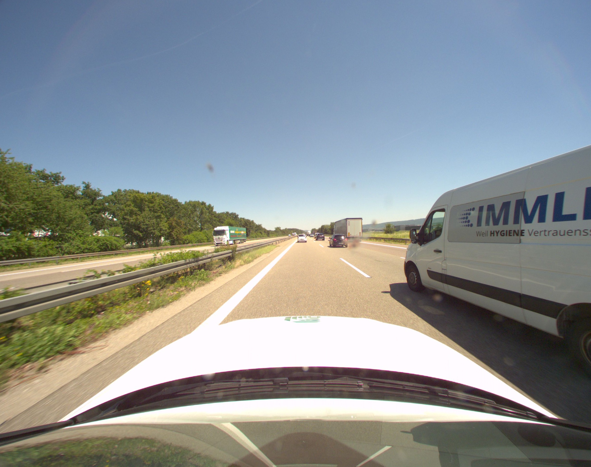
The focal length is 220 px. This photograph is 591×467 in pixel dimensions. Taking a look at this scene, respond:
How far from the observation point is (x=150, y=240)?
4294 cm

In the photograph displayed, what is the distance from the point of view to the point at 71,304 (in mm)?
4285

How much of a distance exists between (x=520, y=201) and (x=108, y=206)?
216ft

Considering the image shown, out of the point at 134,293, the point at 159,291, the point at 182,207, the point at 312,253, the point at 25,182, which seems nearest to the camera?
the point at 134,293

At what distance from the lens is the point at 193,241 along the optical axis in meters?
49.9

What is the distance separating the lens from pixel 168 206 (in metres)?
57.2

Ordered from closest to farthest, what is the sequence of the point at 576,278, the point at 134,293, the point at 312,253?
the point at 576,278, the point at 134,293, the point at 312,253

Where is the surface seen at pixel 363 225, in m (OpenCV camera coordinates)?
(10.19, -1.01, 35.23)

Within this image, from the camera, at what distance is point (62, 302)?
3730 millimetres

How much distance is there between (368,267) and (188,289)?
712 cm

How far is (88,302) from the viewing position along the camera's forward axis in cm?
455

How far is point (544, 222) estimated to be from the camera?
261 centimetres

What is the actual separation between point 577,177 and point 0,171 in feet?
110

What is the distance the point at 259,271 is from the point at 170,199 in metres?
62.1

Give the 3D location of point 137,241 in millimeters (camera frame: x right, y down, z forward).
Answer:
(-25406, 1458, 34611)

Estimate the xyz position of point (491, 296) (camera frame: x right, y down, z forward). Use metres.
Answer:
(2.88, 0.95, 3.32)

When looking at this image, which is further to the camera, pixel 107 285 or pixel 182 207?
pixel 182 207

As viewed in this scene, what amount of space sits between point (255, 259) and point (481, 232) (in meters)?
11.7

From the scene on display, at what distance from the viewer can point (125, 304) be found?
5.08m

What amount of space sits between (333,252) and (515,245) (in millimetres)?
14484

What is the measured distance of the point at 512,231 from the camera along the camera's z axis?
3.02 metres

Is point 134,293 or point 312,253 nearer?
point 134,293

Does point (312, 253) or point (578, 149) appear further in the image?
point (312, 253)
